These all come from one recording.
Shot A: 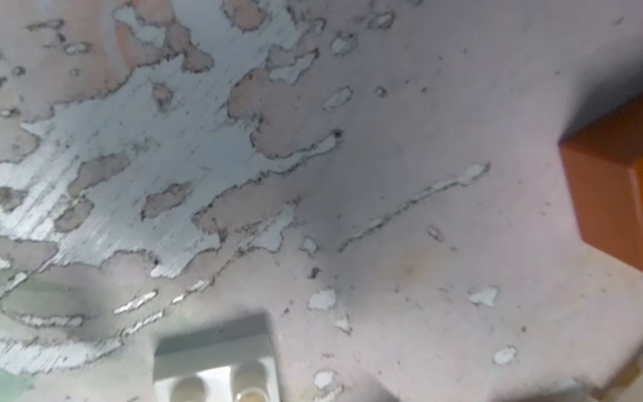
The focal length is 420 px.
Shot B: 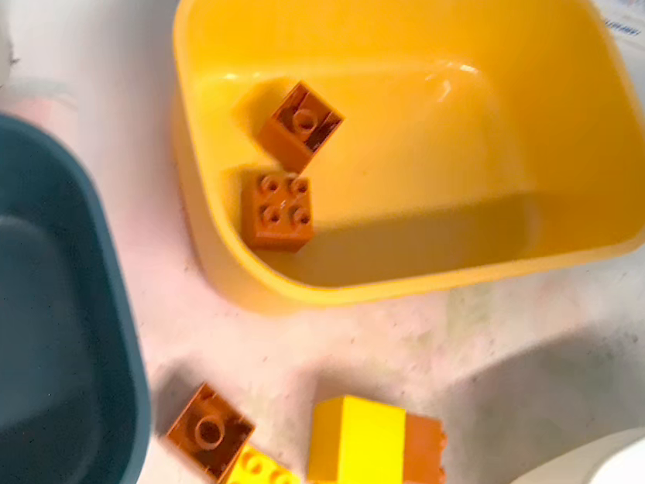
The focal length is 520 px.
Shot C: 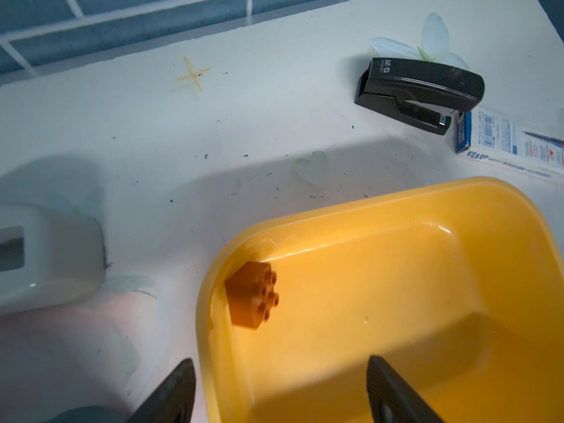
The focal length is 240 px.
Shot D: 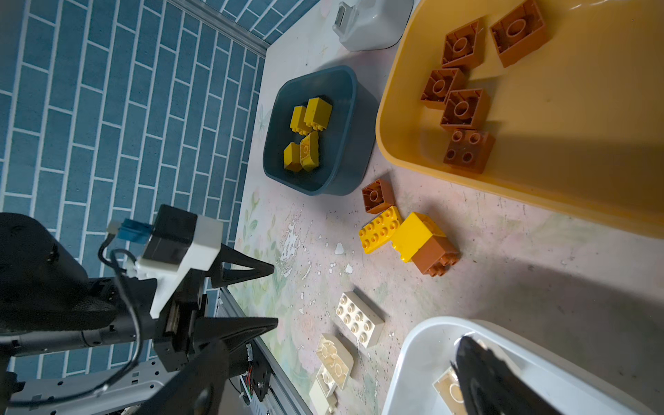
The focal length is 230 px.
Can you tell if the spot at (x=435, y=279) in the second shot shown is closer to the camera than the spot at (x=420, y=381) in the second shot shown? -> yes
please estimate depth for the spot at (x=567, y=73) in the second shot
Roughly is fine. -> 368 millimeters
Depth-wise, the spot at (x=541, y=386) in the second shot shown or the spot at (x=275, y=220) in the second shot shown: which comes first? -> the spot at (x=275, y=220) in the second shot shown
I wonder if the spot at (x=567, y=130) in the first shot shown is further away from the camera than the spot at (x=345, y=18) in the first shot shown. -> yes
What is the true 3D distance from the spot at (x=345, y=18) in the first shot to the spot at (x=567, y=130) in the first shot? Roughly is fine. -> 66 millimeters
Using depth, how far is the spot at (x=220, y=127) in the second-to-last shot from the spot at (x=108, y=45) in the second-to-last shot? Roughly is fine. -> 128 millimeters
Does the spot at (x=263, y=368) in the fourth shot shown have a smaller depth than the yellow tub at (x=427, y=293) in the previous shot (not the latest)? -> no
